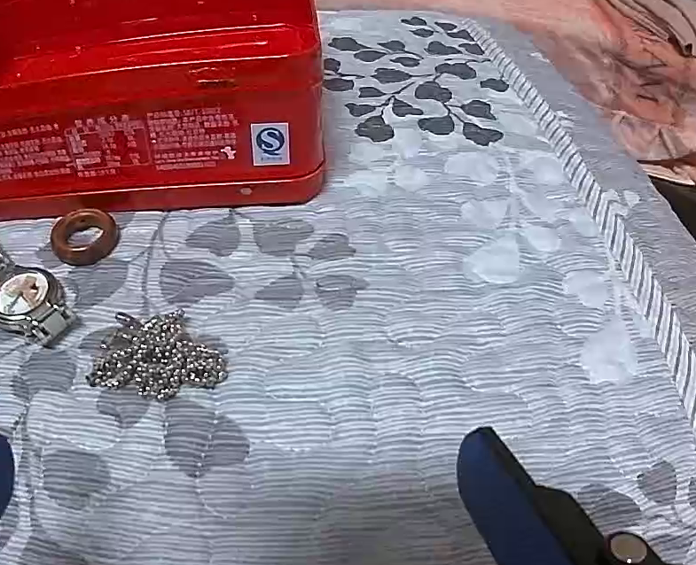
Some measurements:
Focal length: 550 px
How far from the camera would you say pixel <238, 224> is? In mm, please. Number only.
221
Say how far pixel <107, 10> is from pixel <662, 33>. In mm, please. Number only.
743
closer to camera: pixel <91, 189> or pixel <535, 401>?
pixel <535, 401>
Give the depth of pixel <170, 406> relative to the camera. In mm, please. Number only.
160
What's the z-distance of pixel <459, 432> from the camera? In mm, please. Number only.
159
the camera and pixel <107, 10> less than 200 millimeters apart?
no
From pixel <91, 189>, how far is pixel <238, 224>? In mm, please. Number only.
66
